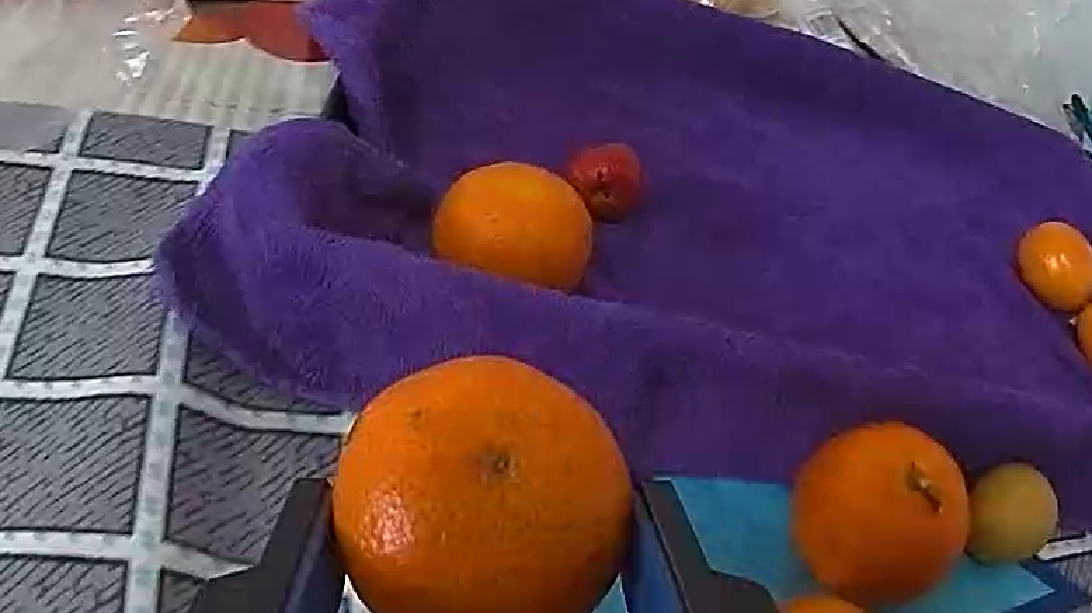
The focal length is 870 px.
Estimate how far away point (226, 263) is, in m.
0.182
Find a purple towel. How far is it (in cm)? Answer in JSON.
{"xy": [811, 275], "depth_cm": 25.8}
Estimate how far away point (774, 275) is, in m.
0.253
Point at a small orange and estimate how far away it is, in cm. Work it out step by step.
Pixel: (522, 225)
Edges: (441, 202), (592, 239)
Size in pixels = √((592 − 441)² + (239 − 202)²) = 155 px
Actual size ≈ 3.7 cm
Depth = focal length × actual size ÷ size in pixels = 870 × 3.7 ÷ 155 = 20.8 cm
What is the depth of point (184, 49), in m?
0.294
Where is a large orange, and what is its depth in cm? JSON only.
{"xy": [483, 497], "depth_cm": 10.0}
